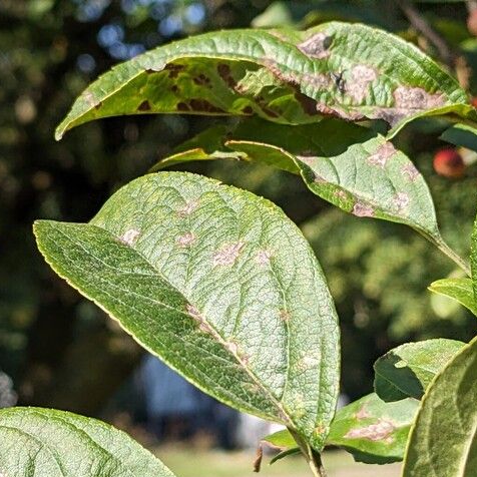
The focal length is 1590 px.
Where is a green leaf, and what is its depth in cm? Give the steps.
Location: (279, 79)
Opposite edges: (80, 94), (450, 76)
Size in pixels = sqrt((450 - 80)**2 + (94 - 76)**2) = 370 px
Physical size ~ 6.8 cm
Distance from the camera = focal length * physical size / size in pixels = 1590 * 6.8 / 370 = 29.2 cm
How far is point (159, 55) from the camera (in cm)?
29.2
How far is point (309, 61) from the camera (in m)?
0.294
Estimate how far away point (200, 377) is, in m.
0.244
